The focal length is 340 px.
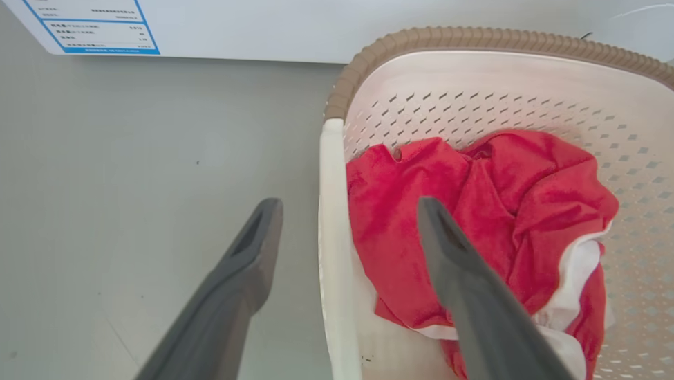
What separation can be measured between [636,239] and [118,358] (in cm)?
42.9

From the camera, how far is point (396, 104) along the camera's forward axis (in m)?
0.245

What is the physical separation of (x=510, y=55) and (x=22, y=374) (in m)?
0.397

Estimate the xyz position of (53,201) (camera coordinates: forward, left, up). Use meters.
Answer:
(0.256, 0.210, -0.008)

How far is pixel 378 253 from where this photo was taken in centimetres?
27.0

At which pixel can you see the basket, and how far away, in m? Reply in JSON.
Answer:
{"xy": [502, 39], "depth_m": 0.208}

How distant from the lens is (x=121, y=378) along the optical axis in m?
0.246

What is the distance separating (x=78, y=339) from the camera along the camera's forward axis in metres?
0.247

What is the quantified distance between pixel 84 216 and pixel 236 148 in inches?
4.82

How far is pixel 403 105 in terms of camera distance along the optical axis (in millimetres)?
249

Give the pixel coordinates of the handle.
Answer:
[330,230]

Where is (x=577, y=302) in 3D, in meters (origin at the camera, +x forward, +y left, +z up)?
(0.220, -0.164, -0.077)

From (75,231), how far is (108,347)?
0.089 meters

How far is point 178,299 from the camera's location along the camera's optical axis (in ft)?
0.863

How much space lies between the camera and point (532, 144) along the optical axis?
278 millimetres

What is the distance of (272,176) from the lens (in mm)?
298
